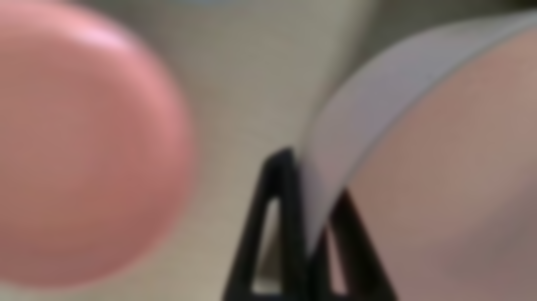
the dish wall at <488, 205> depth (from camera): 17.6 cm
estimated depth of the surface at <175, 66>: 32.0 cm
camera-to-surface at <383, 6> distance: 35.1 cm
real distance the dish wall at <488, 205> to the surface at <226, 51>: 21.6 cm
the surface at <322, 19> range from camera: 33.7 cm
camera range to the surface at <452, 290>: 17.4 cm
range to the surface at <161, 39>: 31.4 cm
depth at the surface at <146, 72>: 30.5 cm
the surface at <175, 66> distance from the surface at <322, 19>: 11.8 cm
